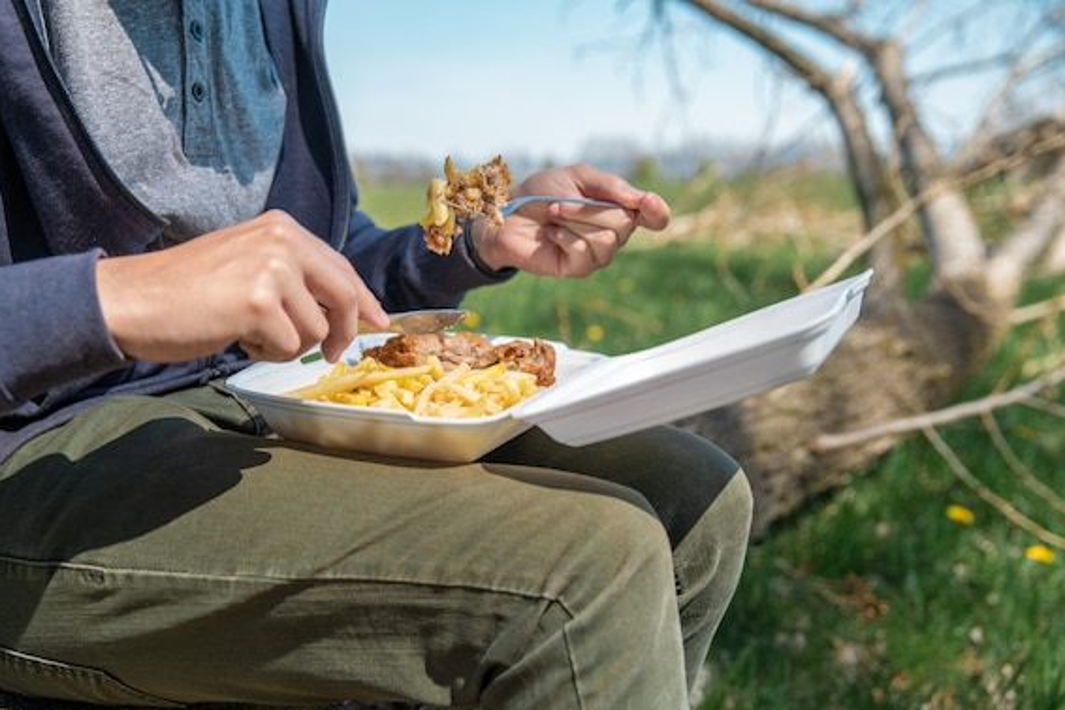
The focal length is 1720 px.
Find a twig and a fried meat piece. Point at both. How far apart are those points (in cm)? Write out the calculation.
Twig: pixel (992, 496), depth ≈ 199.5 cm
Fried meat piece: pixel (469, 353), depth ≈ 119.3 cm
Difference across the image ≈ 61.8 cm
Depth difference = 199.5 − 119.3 = 80.2 cm
Distance = √(difference across the image² + depth difference²) = √(61.8² + 80.2²) = 101.2 cm
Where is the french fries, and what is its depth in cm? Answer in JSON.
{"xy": [422, 388], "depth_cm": 111.5}
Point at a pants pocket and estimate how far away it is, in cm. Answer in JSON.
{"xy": [29, 671], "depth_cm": 109.7}
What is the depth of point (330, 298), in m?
0.996
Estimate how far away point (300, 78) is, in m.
1.391
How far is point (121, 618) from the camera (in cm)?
104.4
